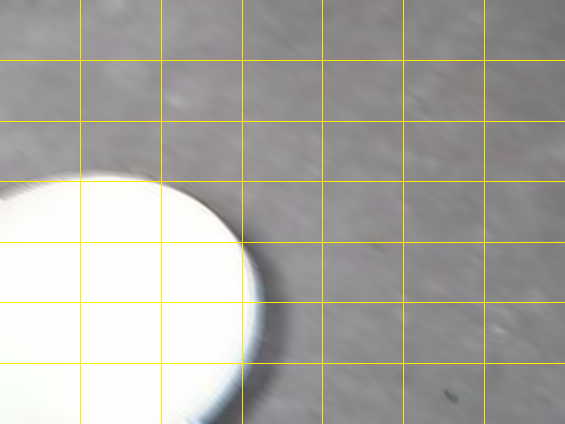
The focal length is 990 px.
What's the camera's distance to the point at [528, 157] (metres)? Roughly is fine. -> About 0.62 metres.
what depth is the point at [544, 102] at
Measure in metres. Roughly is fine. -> About 0.65 metres.
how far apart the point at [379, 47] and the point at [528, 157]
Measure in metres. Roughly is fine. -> About 0.14 metres.
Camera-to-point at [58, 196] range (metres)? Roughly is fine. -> About 0.62 metres.
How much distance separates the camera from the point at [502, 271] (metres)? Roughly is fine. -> About 0.56 metres.
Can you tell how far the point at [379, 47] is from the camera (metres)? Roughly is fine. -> About 0.70 metres.
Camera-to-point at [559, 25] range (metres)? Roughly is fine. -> About 0.69 metres.
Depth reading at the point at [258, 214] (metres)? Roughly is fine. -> About 0.61 metres.
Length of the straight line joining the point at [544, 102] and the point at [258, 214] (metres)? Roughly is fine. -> About 0.19 metres.
